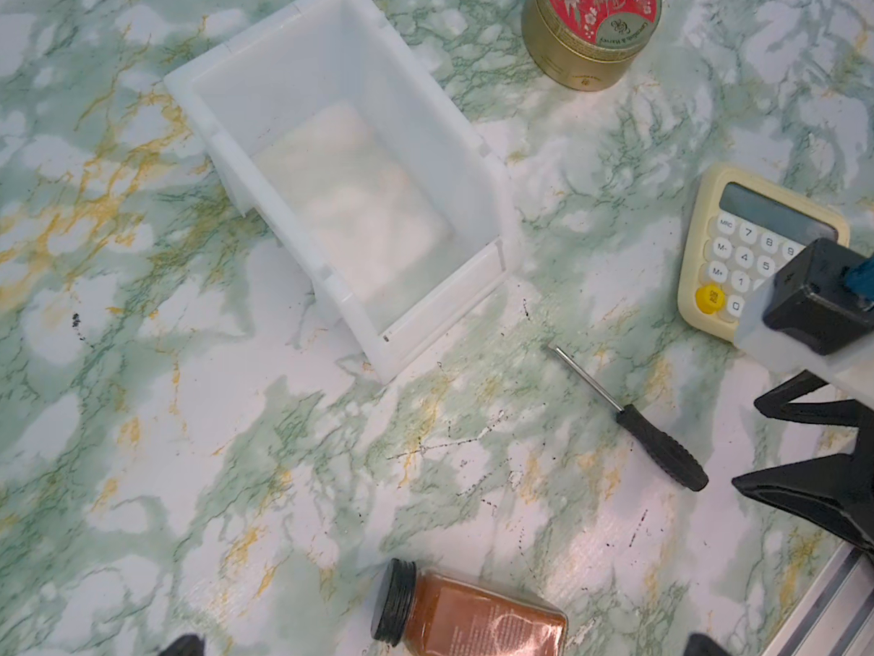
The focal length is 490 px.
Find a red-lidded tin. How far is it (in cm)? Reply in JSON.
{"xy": [590, 22], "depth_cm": 35.0}
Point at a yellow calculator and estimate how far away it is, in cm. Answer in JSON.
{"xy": [754, 223], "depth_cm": 36.4}
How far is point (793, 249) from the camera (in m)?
0.369
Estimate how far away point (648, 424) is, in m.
0.337
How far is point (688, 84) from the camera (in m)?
0.406
